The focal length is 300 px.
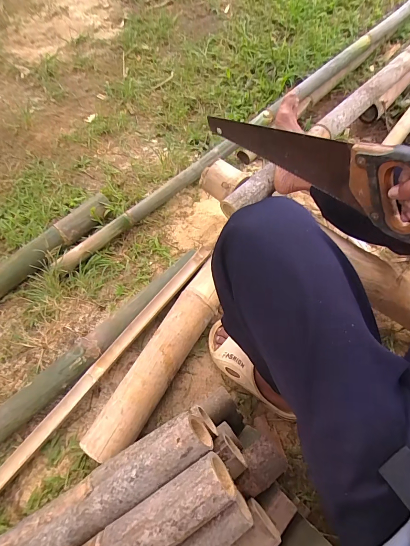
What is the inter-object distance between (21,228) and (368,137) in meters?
1.135

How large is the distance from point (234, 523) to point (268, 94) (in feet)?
4.067

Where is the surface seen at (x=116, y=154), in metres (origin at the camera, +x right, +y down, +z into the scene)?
(-0.297, -0.401, 1.050)

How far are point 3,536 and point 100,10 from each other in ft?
6.837

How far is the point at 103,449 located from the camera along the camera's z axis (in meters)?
0.519

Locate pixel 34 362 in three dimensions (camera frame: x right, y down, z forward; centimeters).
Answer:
(-38.4, 20.5, 69.6)

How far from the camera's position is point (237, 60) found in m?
1.267

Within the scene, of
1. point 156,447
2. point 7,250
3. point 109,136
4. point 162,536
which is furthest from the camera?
point 109,136

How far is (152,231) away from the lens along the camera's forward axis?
33.90 inches

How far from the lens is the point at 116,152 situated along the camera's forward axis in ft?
3.456

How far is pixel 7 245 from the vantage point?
0.842m

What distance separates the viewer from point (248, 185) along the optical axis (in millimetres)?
685

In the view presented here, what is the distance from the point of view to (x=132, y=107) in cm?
119.3

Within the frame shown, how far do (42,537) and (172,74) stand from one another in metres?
1.472

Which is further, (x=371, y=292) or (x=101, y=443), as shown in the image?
(x=371, y=292)

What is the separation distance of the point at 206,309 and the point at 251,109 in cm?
84.2

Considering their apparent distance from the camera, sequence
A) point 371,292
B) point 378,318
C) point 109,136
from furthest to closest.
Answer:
point 109,136 → point 378,318 → point 371,292

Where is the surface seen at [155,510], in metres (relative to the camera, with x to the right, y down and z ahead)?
(-0.059, 0.292, 0.363)

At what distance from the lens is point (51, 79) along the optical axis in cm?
132.0

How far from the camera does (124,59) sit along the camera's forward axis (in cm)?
136.4

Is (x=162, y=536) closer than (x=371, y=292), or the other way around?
(x=162, y=536)

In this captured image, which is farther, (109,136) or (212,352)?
(109,136)

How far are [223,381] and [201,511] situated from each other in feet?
1.024
